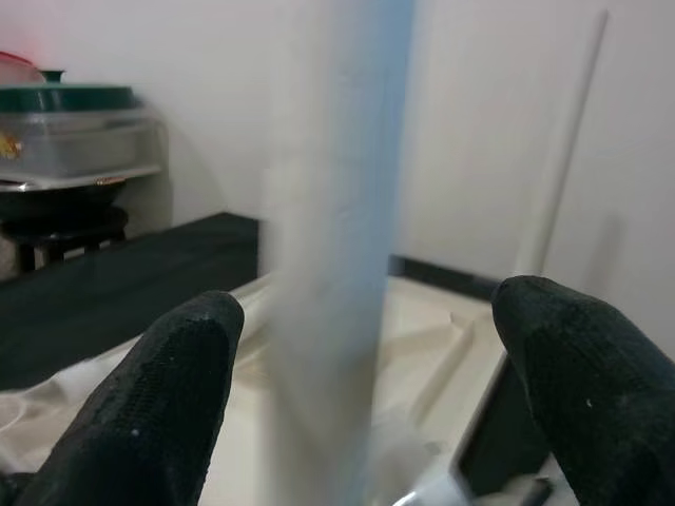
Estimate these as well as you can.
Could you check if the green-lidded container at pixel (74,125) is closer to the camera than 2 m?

Yes

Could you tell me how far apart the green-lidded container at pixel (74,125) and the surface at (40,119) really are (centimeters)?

Approximately 5.5 cm

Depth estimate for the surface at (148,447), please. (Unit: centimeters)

Approximately 5.9 cm

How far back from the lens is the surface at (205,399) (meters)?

Approximately 0.076 m

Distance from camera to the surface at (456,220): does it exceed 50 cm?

Yes

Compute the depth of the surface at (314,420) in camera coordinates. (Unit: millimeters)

Approximately 105 mm

